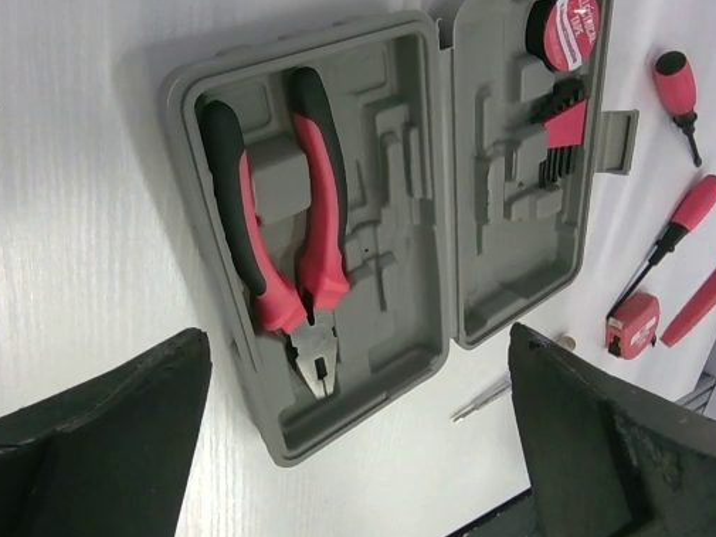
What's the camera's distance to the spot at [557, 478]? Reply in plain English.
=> Somewhere near 4.3 in.
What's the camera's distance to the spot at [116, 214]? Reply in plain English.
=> Somewhere near 8.1 in.
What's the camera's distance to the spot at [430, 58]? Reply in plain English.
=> Somewhere near 9.4 in.
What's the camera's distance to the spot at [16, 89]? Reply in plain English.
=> Somewhere near 6.8 in.
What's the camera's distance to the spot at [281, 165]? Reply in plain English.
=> Somewhere near 8.6 in.
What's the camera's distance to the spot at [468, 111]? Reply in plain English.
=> Somewhere near 11.1 in.
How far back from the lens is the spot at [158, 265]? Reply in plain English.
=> Approximately 8.8 in.
